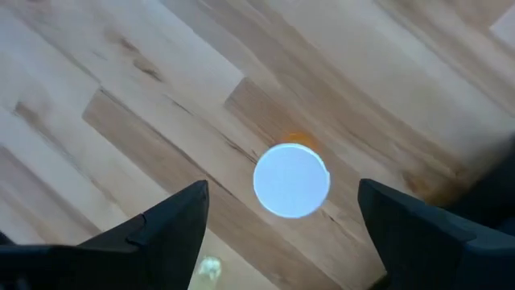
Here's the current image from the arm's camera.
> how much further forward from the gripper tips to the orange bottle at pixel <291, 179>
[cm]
Roughly 4.1 cm.
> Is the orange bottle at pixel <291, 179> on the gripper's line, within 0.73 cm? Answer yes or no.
No.
